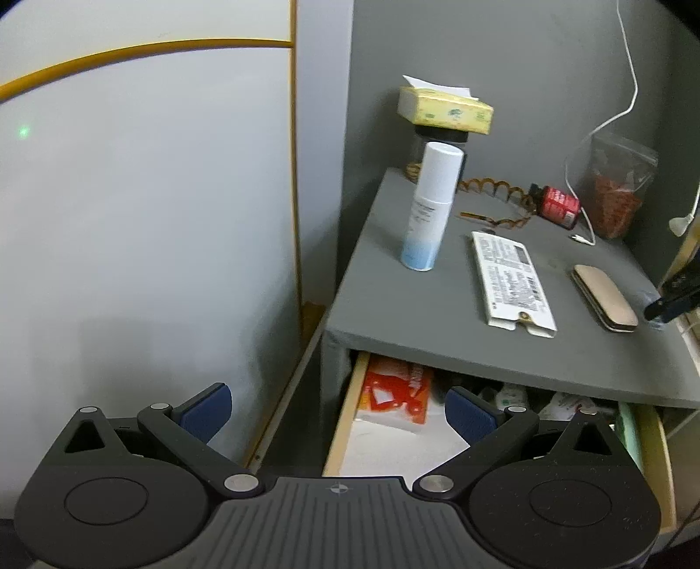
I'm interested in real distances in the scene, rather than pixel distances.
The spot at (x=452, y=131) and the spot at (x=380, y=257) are 29 centimetres apart.
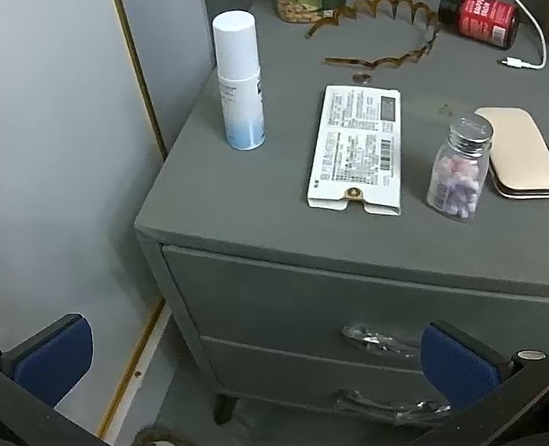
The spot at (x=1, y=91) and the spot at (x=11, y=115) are 3 centimetres apart.
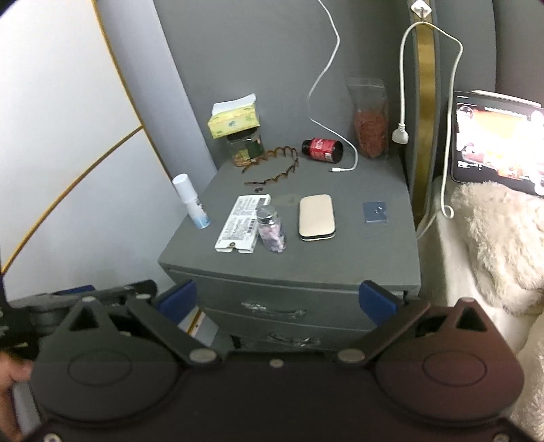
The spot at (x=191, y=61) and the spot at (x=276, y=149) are 35 centimetres apart.
